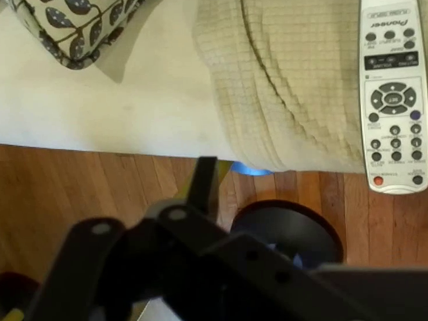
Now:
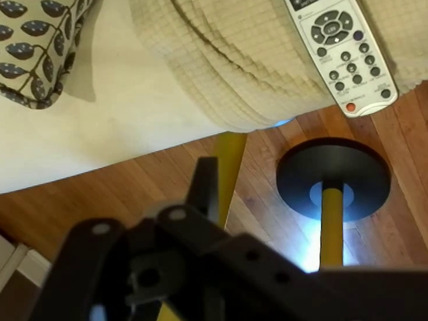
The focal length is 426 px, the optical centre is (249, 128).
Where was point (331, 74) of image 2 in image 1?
[374, 142]
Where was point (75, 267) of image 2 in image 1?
on the gripper
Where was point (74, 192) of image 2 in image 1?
[22, 167]
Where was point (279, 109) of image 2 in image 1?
[298, 158]
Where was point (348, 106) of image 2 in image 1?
[375, 179]
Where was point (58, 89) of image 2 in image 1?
[94, 56]
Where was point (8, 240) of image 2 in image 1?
out of view
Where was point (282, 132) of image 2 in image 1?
[255, 183]
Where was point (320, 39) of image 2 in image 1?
[377, 104]
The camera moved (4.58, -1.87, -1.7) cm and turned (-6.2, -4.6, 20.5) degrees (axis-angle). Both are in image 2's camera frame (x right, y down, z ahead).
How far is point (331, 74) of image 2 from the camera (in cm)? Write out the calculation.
Match in image 1: (374, 142)
Lens distortion: small
Without the rotation = (374, 142) rotated by (6.2, 4.6, -20.5) degrees = (401, 44)
Disparity in x = 401 − 331 = 70 px
Pixels from centre = 401 − 249 = 152 px
Depth = (focal length × move right − pixels from centre × move ahead) ÷ disparity = (426 × 4.58 − 152 × (-1.7)) ÷ 70 = (1951.08 − (-258.4)) ÷ 70 = 2209.48 ÷ 70 = 31.6 cm
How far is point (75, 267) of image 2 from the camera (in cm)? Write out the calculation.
Match in image 1: it moves with the camera, so can't triangulate
Depth by eye ≈ 9.3 cm
